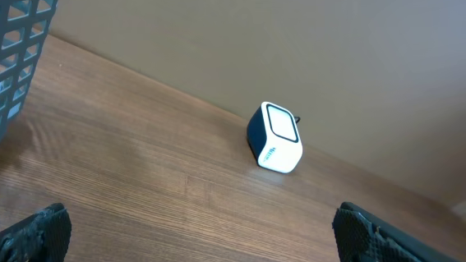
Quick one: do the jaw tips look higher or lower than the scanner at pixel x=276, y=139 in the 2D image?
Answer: The jaw tips are lower in the 2D image.
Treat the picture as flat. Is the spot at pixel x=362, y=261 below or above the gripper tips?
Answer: In the picture, the spot at pixel x=362, y=261 is below the gripper tips.
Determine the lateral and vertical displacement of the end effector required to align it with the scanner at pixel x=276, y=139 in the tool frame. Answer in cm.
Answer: Go 13.4 centimetres to the right and 17.3 centimetres down.
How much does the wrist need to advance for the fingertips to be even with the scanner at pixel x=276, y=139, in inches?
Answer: 14.2 inches ahead.
